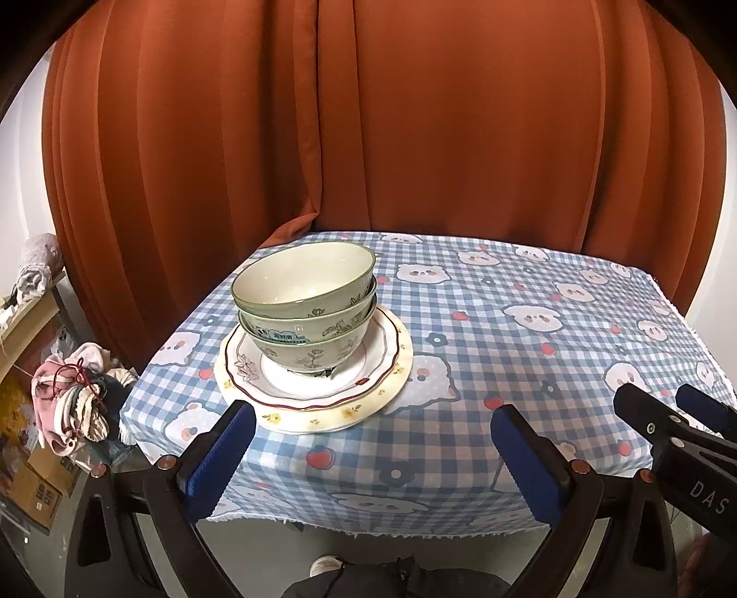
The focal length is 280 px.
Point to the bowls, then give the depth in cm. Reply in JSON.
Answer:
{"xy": [306, 303], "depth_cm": 18.8}

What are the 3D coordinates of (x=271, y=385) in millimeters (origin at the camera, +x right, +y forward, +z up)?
(-96, 254, -61)

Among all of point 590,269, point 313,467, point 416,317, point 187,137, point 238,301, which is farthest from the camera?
point 590,269

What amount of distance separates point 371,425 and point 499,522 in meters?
0.20

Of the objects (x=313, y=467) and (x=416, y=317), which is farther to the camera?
(x=416, y=317)

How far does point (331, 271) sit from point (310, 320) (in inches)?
3.69

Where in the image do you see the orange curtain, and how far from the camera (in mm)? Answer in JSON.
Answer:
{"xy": [368, 115], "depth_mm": 493}

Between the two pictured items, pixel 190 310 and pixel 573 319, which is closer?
pixel 573 319

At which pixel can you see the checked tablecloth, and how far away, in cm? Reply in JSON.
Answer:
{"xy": [506, 331], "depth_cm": 37.4}

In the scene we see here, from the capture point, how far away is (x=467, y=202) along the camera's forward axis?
61.3 centimetres

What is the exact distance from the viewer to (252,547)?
65.0 centimetres

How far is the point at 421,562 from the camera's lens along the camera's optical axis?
0.64 metres

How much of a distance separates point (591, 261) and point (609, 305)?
233 mm

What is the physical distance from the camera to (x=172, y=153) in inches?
19.24

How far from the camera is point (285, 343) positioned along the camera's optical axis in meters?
0.20

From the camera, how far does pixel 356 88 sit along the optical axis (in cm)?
44.5

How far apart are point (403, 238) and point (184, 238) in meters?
0.59

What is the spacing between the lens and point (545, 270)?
0.56 meters

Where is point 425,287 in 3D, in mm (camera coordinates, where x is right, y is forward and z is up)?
(91, 471, 58)

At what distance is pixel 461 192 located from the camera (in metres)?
0.60
